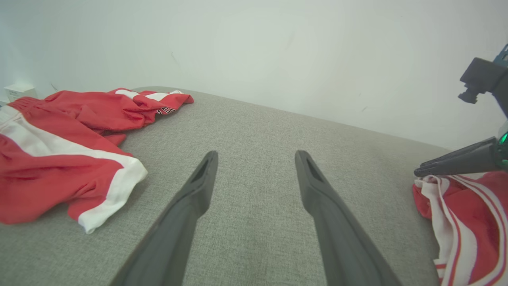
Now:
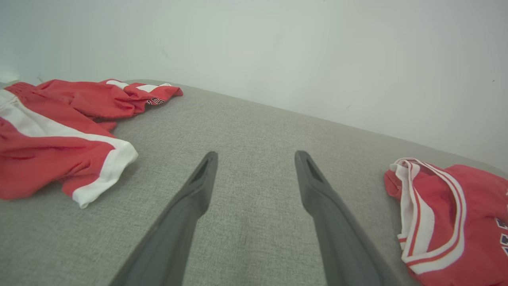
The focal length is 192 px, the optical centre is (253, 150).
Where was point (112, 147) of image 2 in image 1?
[120, 166]
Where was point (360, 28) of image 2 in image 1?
[378, 25]
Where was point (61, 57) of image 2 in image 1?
[73, 65]
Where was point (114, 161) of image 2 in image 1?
[122, 182]
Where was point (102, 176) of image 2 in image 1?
[109, 198]
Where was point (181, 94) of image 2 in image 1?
[191, 102]
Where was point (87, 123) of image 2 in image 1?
[94, 138]
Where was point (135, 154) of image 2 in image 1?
[145, 172]
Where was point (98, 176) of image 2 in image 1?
[105, 199]
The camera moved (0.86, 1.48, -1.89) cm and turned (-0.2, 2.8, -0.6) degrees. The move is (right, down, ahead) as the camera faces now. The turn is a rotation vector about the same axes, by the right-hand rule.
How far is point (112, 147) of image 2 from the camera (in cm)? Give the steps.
Same point in image 1: (120, 166)
Lens distortion: small
With the camera's turn undone = (120, 166) rotated by (0.2, -2.8, 0.6) degrees = (105, 164)
Parallax in y = 164 - 147 = 17 px
Pixels from centre = 164 - 150 = 14 px
Depth = (focal length * move down - pixels from centre * move ahead) / parallax = (192 * 1.48 - 14 * (-1.89)) / 17 = (284.16 - (-26.46)) / 17 = 310.62 / 17 = 18.3 cm
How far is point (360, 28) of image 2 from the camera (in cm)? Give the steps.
Same point in image 1: (378, 25)
Lens distortion: too large to triangulate
Depth by eye ~ 48.8 cm
